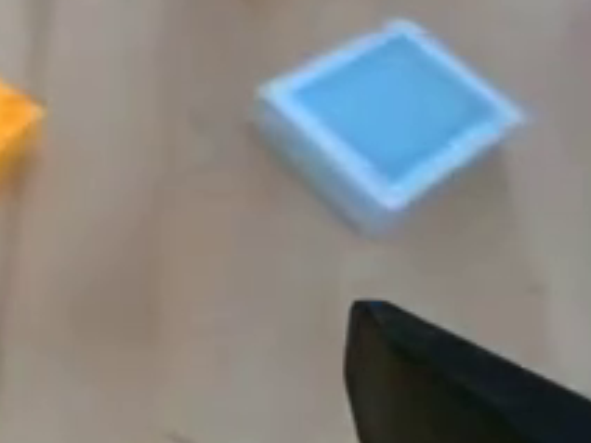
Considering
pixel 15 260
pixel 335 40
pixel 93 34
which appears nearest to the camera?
pixel 15 260

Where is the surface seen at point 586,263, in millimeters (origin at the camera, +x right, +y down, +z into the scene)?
(104, 15, 371)

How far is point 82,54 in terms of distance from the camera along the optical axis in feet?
1.110

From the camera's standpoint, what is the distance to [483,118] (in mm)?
369

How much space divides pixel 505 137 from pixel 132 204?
17.0cm

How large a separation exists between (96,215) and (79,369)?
0.057 metres

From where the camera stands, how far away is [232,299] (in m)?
0.298

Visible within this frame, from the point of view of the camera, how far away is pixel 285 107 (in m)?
0.333

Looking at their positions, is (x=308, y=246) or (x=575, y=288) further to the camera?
(x=575, y=288)

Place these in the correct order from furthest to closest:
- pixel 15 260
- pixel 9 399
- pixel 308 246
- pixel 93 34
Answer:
pixel 93 34, pixel 308 246, pixel 15 260, pixel 9 399

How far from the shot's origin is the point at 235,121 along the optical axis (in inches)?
13.66

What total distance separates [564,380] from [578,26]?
0.208 meters

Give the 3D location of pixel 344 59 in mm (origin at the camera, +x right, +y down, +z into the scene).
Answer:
(17, -62, 359)

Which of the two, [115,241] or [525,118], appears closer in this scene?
[115,241]

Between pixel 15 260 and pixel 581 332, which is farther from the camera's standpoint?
pixel 581 332

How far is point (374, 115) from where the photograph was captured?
348 millimetres

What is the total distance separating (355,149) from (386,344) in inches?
9.41

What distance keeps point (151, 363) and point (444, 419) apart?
0.194 meters

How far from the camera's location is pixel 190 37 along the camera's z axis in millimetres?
366

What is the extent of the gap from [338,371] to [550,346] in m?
0.083

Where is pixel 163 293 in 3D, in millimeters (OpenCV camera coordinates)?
(-43, 23, 289)

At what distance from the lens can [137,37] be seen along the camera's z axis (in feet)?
1.165

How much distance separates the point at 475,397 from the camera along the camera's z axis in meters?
0.084
